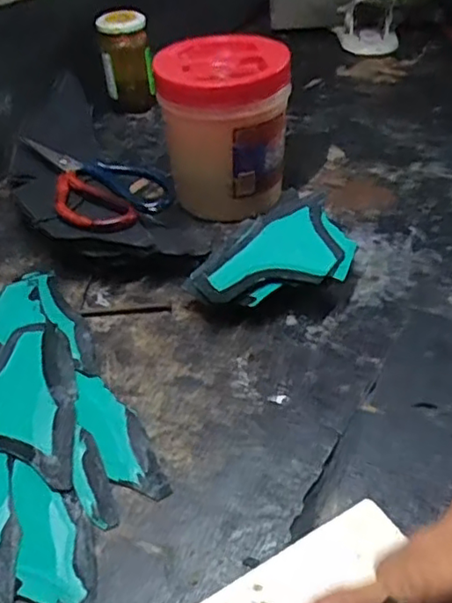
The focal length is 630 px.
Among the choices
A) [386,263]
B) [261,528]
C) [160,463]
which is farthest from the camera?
[386,263]

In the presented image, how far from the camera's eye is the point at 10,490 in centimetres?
38.0

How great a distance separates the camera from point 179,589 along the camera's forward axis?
13.37 inches

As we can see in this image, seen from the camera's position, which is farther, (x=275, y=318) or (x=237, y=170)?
(x=237, y=170)

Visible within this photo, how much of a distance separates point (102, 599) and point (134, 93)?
24.47 inches

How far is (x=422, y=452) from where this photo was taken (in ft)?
1.302

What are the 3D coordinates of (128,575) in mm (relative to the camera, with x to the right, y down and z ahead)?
(-54, 153, 348)

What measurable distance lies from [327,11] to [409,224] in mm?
585

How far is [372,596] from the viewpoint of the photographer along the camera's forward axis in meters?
0.233

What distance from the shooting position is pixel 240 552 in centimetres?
35.4

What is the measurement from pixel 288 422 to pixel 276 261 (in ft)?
0.435

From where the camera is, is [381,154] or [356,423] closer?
[356,423]

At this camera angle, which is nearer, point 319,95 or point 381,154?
point 381,154

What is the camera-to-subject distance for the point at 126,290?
1.777 ft

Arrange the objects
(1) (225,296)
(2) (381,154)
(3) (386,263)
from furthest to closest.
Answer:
(2) (381,154)
(3) (386,263)
(1) (225,296)

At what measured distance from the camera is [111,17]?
0.753 metres

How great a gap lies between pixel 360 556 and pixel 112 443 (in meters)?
0.175

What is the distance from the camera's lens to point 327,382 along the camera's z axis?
445mm

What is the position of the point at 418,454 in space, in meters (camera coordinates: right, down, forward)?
(0.123, 0.098, 0.396)

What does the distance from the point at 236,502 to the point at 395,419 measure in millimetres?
123

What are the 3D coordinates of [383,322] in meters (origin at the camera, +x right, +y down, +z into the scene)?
(0.125, 0.016, 0.494)

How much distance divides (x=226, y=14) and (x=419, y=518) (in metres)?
0.802

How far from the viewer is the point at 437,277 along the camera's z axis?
53.3cm
